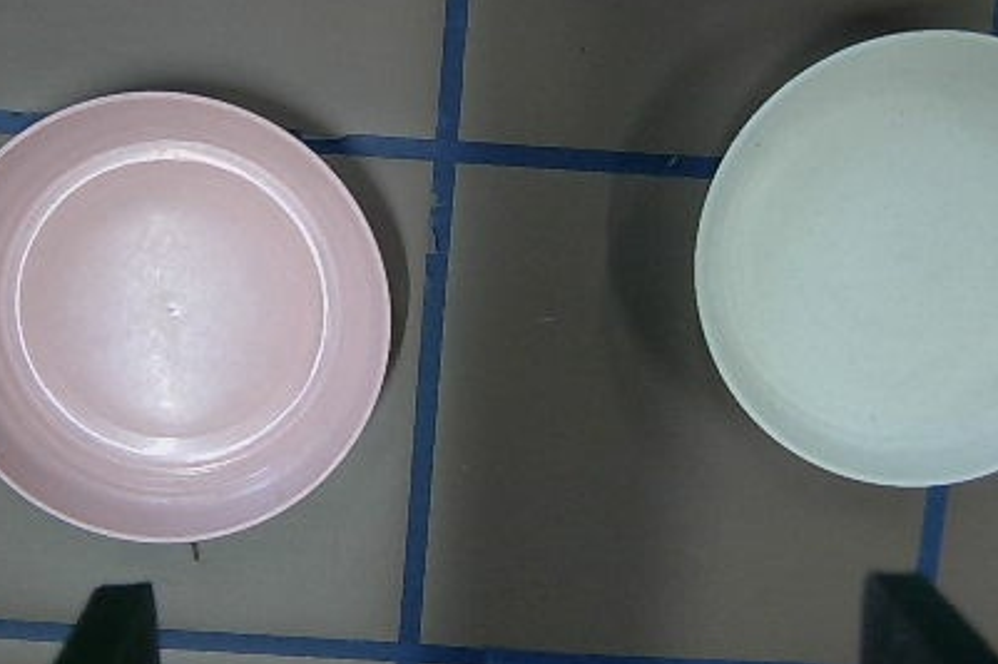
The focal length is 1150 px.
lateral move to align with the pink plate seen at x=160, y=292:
Left 130 millimeters.
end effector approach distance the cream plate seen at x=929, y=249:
361 millimeters.
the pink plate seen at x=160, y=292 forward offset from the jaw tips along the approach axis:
364 millimeters.
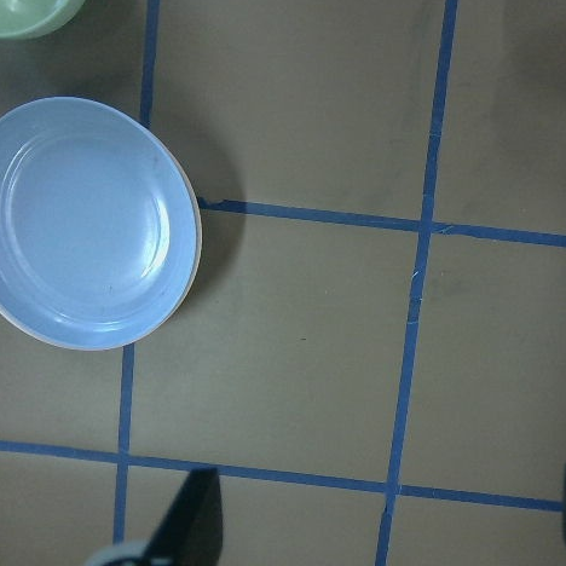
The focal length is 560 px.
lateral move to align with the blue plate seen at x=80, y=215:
Left 241 millimeters.
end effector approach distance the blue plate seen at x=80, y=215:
329 millimeters.
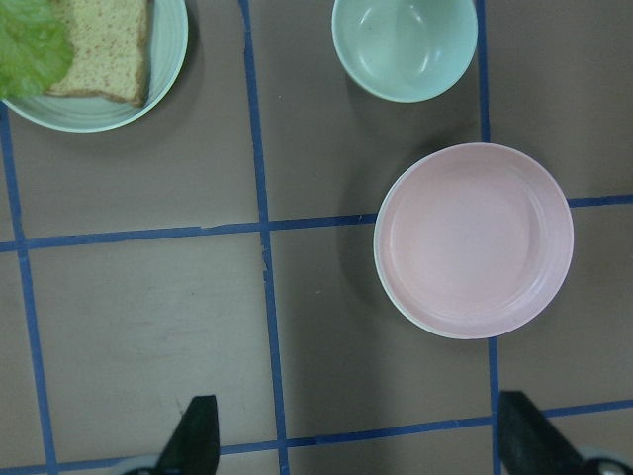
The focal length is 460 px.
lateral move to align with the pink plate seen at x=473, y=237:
Right 151 millimeters.
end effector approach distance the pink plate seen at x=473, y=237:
339 millimeters.
